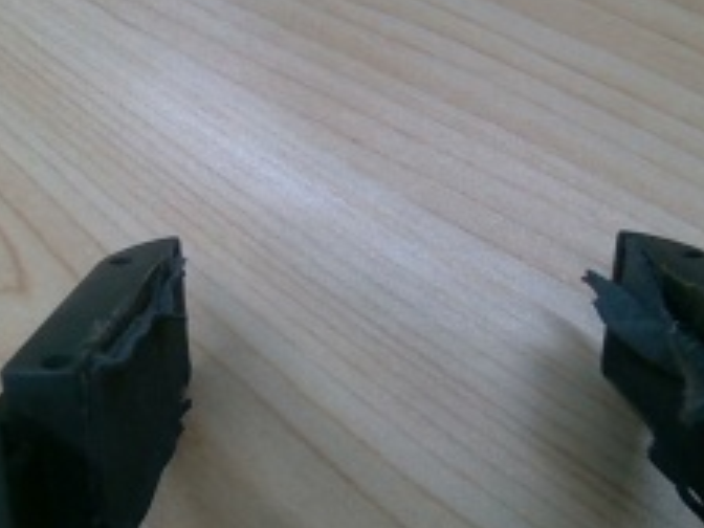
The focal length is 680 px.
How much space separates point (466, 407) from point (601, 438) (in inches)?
0.83

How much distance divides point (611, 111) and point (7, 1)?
5.18 inches

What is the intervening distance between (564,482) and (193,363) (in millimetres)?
60

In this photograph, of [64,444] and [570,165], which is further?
[570,165]

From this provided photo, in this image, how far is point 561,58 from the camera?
0.14 meters

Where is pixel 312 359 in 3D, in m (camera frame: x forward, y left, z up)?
(0.111, 0.006, -0.015)

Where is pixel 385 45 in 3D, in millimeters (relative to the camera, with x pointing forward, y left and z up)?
(143, -7, 46)

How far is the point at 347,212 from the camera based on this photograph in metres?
0.12

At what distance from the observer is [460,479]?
0.10 meters

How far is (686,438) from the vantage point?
79mm

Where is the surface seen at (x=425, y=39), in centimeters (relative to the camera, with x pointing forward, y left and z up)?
(14.4, -1.6, 4.8)

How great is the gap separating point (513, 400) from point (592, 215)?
0.128 ft

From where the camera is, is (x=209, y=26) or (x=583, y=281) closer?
(x=583, y=281)

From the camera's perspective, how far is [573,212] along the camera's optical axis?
12.5cm

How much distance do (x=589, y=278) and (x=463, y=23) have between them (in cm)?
6.5

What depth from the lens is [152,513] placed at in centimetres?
10.0

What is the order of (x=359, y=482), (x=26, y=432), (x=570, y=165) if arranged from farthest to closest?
(x=570, y=165), (x=359, y=482), (x=26, y=432)

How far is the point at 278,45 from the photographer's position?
142mm

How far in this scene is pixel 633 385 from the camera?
90 millimetres

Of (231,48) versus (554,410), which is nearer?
(554,410)

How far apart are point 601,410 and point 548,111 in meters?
0.06

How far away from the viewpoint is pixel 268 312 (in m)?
0.11

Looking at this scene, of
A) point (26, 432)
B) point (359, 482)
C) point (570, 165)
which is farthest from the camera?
point (570, 165)
